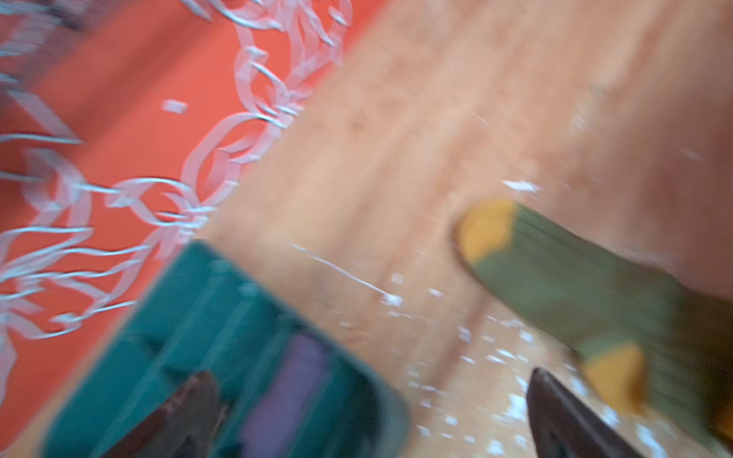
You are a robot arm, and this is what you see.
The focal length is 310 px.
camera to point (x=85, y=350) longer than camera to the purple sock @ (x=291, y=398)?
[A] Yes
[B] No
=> A
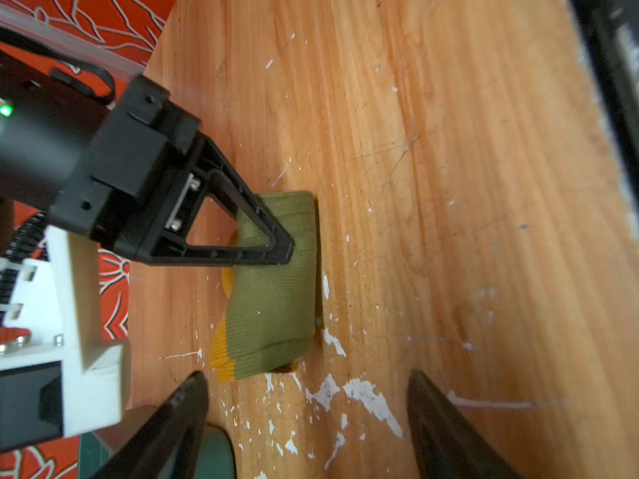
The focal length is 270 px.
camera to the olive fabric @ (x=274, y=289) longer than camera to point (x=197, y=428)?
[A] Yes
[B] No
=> A
